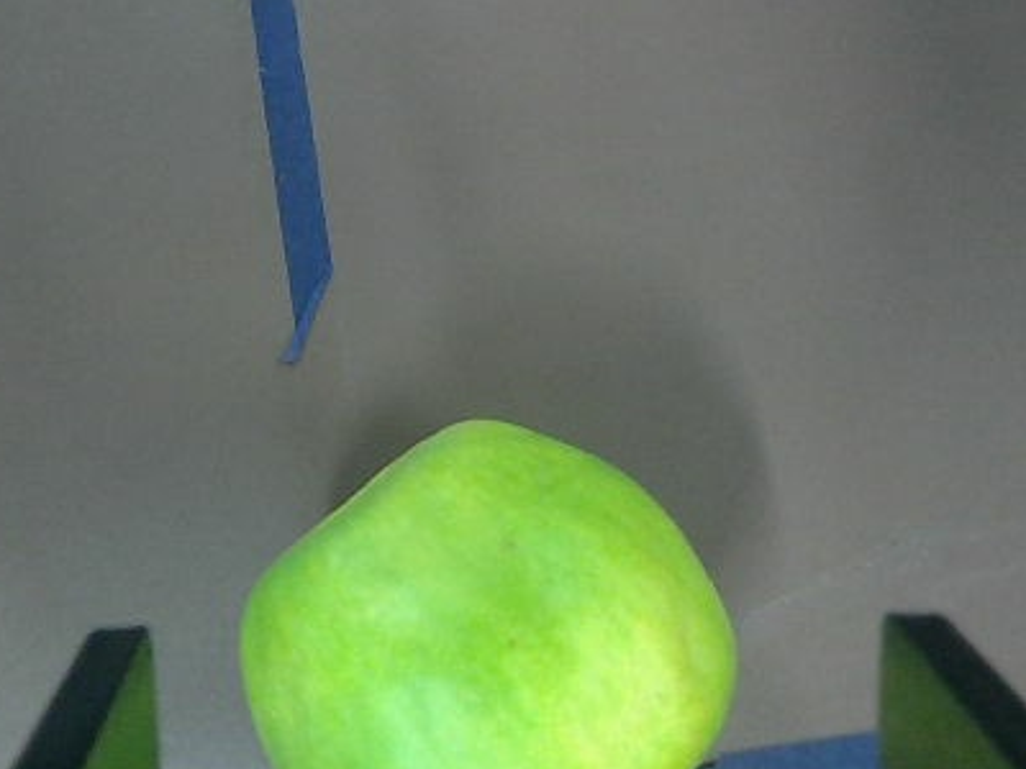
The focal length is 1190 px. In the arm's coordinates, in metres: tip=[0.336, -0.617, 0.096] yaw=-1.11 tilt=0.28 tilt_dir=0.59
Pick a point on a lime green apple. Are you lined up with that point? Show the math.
Lime green apple: at (493, 647)
Where the gripper would land: (504, 604)
Offset right in the picture ≈ -0.002 m
Offset up in the picture ≈ -0.007 m
Picture right, in the arm's axes = (cos(yaw), sin(yaw)) = (cos(-1.11), sin(-1.11)) = (0.445, -0.896)
Picture up, in the arm's axes = (-sin(yaw), cos(yaw)) = (0.896, 0.445)
Move = offset right * picture right + offset up * picture up = -0.002 * (0.445, -0.896) + (-0.007) * (0.896, 0.445) = (-0.007, -0.001) m
New position = tip + move = (0.336, -0.617) + (-0.007, -0.001) = (0.329, -0.618) m
Length of the move = sqrt((-0.007)^2 + (-0.001)^2) = 0.007 m
Lined up (within 0.02 m)? 0.007 < 0.02, so yes
